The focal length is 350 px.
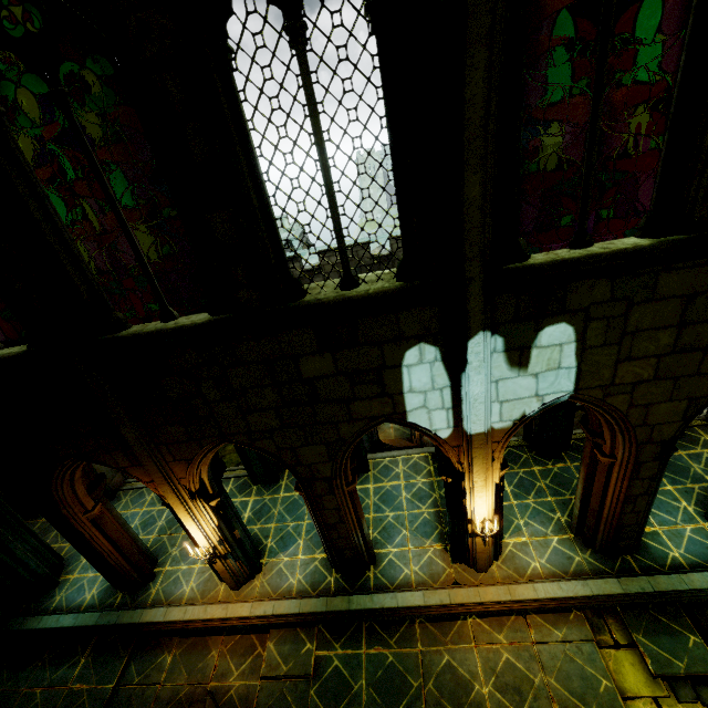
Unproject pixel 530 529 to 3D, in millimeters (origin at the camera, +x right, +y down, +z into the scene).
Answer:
(4334, 4307, 8695)

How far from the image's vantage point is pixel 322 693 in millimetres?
7012

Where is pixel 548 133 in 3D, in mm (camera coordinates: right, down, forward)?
(29050, -33023, 52969)

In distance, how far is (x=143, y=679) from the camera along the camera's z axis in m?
7.83

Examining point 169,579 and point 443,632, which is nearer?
point 443,632

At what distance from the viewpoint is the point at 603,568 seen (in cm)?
769

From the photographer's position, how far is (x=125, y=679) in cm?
789

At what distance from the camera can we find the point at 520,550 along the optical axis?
833 cm

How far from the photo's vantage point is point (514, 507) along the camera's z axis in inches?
365

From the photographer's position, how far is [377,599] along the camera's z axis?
790cm

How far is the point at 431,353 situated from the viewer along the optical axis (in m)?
5.36

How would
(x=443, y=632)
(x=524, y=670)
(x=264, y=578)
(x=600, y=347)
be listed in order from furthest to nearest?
(x=264, y=578) → (x=443, y=632) → (x=524, y=670) → (x=600, y=347)

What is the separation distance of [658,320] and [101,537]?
38.5 ft

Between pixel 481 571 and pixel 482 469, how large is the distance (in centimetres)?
335

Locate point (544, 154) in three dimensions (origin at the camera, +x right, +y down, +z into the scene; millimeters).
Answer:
(28149, -29455, 52219)

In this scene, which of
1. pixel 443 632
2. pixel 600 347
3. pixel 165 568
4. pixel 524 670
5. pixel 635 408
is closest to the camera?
pixel 600 347

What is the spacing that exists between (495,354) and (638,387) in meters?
2.41

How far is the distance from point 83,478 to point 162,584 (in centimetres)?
370

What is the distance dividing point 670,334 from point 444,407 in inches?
132

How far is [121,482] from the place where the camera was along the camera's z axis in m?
12.8

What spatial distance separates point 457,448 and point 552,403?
1754mm

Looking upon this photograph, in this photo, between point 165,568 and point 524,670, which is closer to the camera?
point 524,670

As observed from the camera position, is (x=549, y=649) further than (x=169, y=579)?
No
